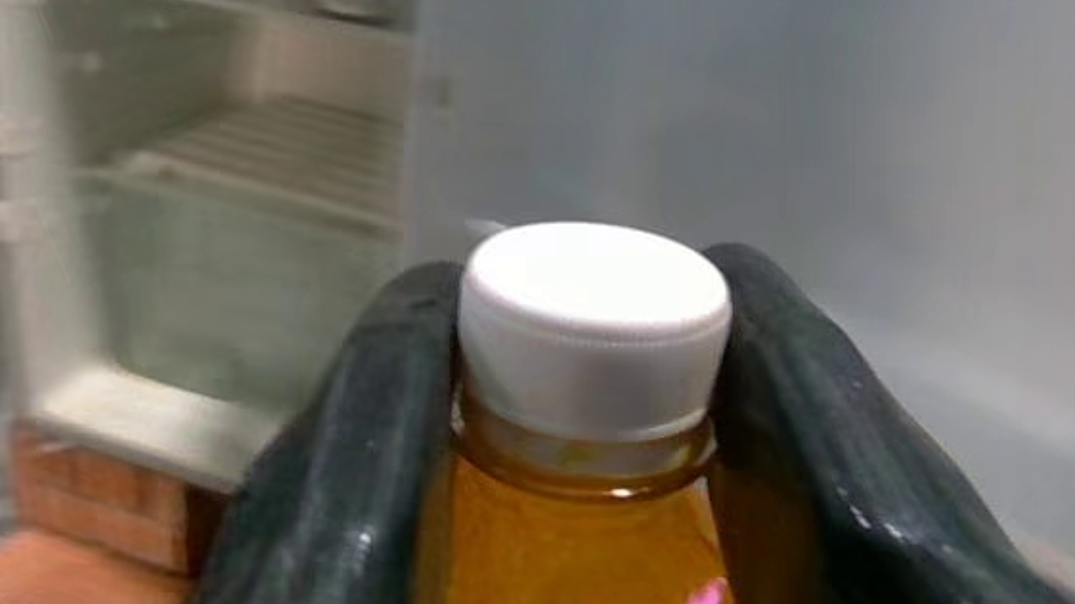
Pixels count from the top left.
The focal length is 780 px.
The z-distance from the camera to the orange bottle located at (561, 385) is 7.2 centimetres.
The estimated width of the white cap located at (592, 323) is 2.6 centimetres.
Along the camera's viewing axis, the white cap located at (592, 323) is 7.0 centimetres out.
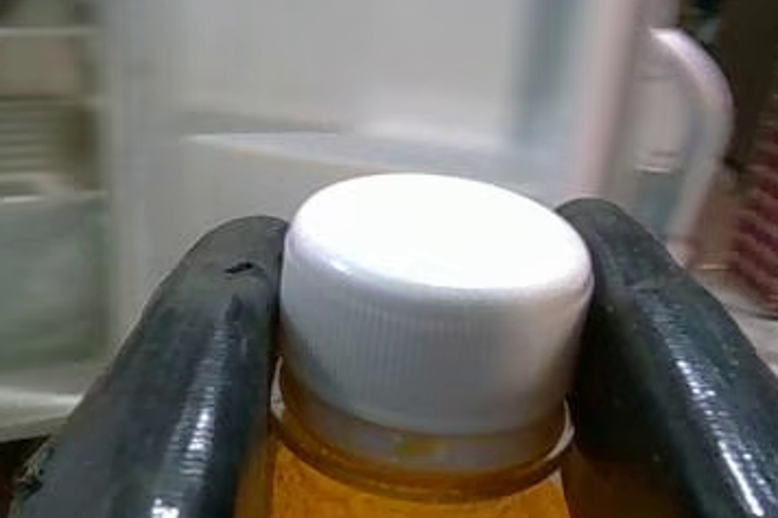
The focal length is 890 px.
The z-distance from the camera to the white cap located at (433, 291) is 7.3 centimetres.
